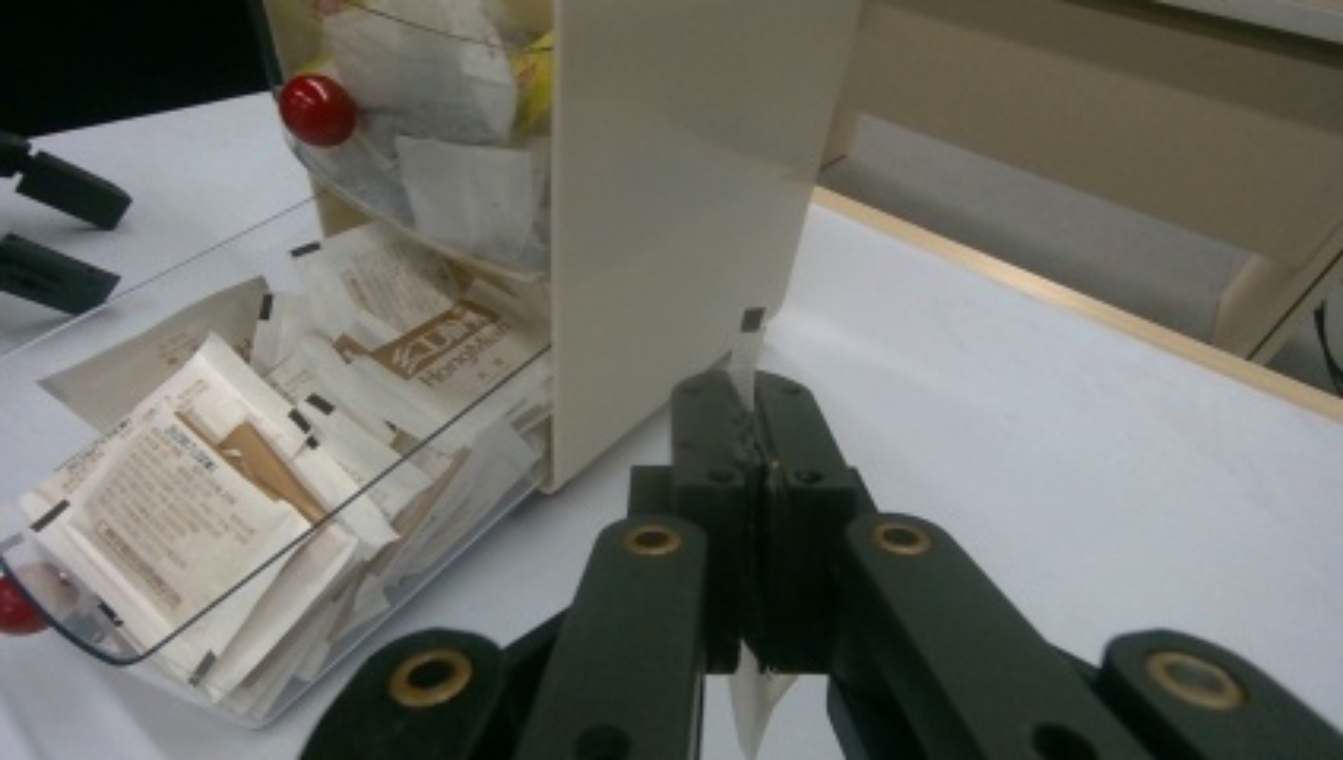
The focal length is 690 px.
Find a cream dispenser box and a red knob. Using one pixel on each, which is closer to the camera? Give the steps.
Cream dispenser box: at (698, 204), depth: about 21.8 cm
Red knob: at (315, 106), depth: about 16.6 cm
Comparison: 16.6 < 21.8
Answer: red knob
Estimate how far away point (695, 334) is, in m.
0.268
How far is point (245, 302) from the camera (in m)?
0.231
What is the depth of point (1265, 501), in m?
0.302
